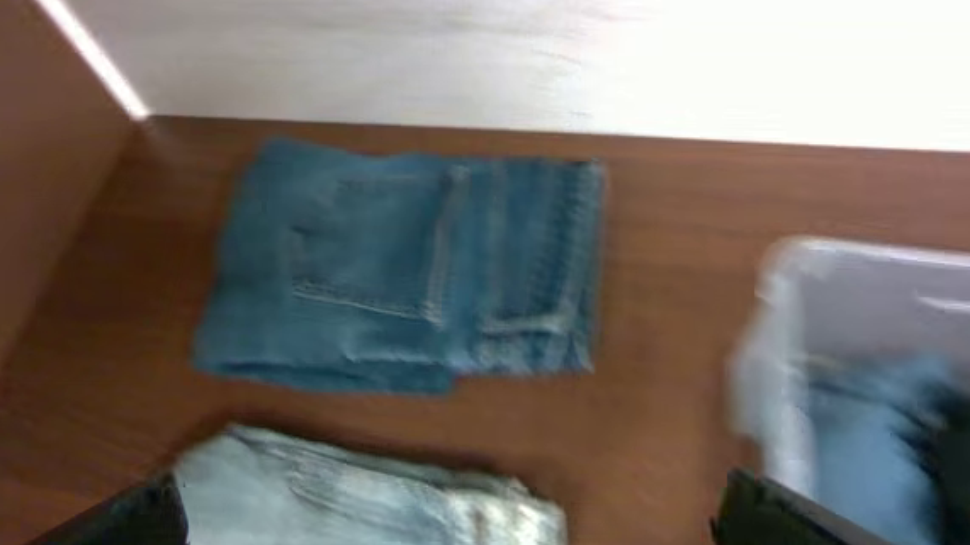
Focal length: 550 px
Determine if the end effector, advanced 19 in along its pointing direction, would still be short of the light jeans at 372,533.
no

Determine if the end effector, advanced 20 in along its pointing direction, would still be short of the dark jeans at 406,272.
no

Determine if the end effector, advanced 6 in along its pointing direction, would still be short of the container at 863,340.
yes

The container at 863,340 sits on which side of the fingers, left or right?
right

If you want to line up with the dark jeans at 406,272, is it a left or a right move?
left

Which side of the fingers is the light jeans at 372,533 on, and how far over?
left 5.9 cm

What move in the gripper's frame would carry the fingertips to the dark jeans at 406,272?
left 4.2 cm; down 10.7 cm; forward 35.6 cm

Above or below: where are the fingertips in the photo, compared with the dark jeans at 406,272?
below

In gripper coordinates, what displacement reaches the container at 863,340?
right 28.7 cm; down 12.0 cm; forward 26.5 cm

